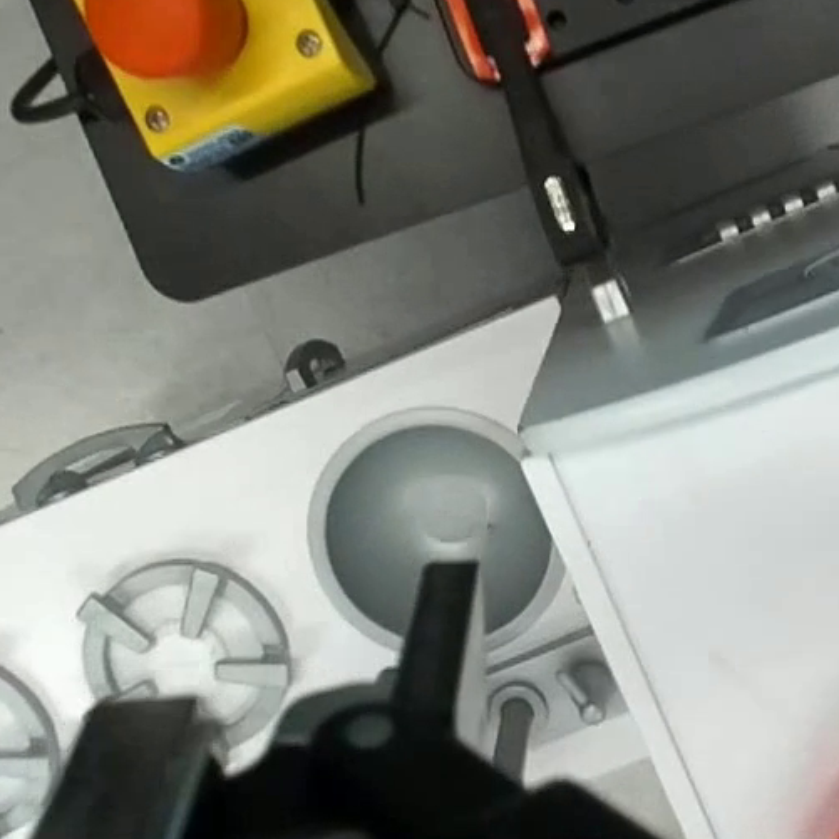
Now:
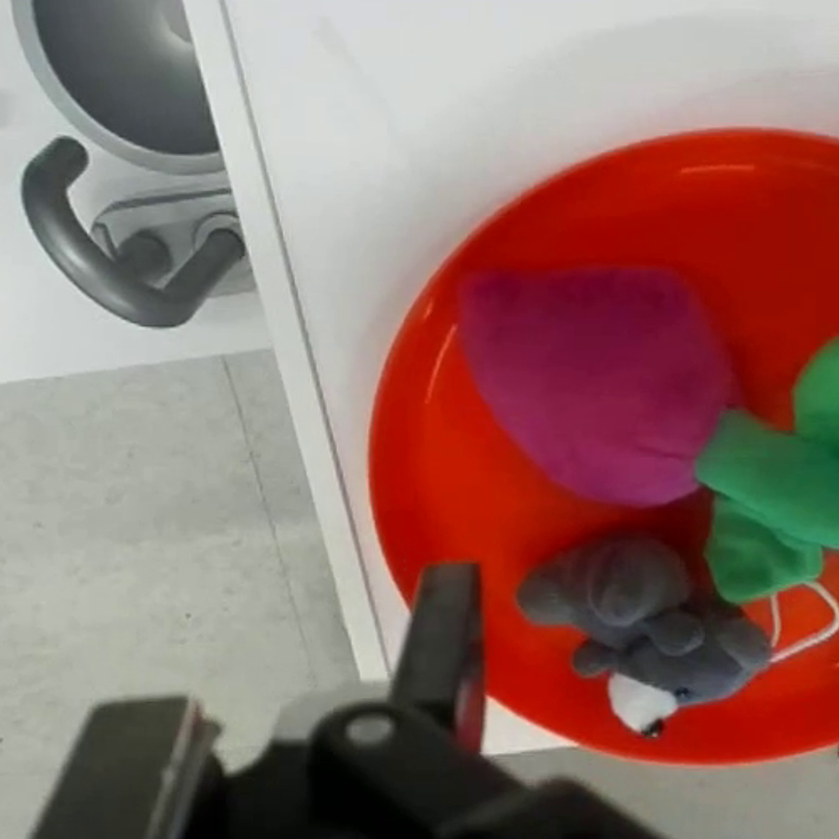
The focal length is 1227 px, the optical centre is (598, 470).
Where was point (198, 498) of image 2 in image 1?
out of view
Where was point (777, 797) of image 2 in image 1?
out of view
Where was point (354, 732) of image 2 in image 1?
on the gripper
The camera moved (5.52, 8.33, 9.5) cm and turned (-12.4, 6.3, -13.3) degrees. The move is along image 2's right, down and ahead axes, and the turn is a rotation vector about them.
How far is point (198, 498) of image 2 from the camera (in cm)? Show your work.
Same point in image 1: out of view, so can't triangulate
Depth by eye ≈ 127.6 cm
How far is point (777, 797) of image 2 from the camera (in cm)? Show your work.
Same point in image 1: out of view, so can't triangulate
Depth by eye ≈ 144.9 cm
